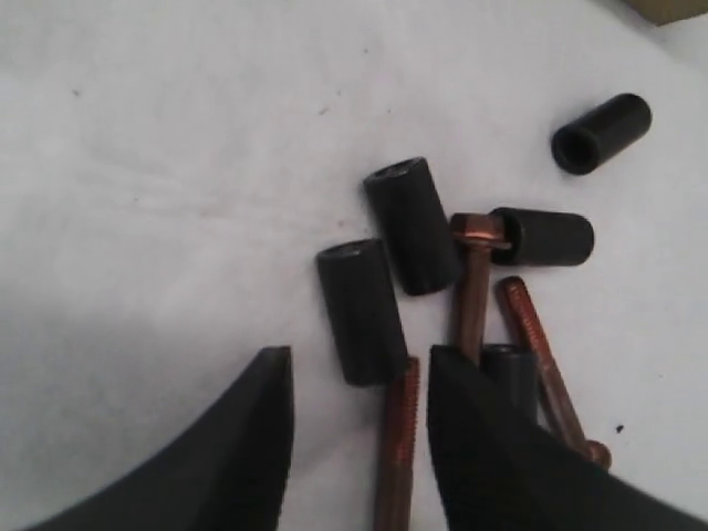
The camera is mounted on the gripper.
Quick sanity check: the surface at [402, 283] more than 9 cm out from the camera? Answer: yes
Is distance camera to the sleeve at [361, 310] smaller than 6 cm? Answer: no
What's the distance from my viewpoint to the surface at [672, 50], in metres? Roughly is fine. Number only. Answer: 0.23
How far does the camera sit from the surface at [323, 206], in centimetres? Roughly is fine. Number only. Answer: 14
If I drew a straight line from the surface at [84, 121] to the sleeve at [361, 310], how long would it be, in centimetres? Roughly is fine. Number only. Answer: 7
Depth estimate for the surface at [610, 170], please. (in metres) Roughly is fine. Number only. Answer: 0.21
